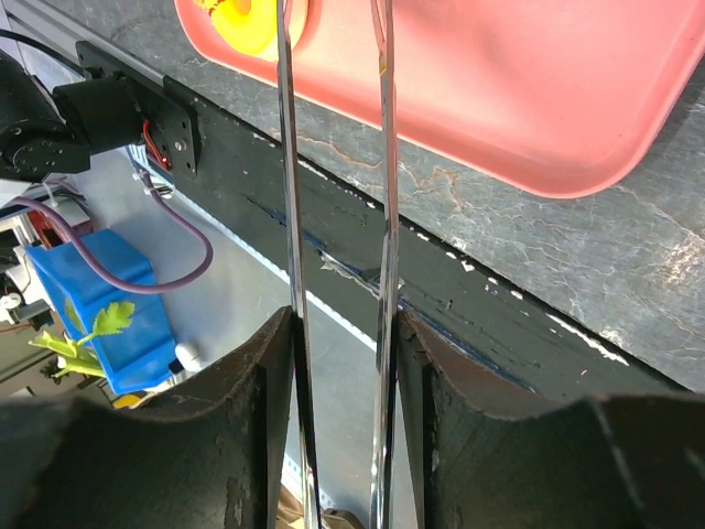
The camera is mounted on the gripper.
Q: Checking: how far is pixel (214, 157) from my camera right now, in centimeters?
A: approx. 37.8 cm
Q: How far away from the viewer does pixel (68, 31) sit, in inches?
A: approx. 18.0 in
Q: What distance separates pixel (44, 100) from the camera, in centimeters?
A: approx. 34.1 cm
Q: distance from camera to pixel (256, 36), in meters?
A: approx. 0.240 m
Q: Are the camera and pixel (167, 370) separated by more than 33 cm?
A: yes
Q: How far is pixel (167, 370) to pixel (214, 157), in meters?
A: approx. 0.485 m
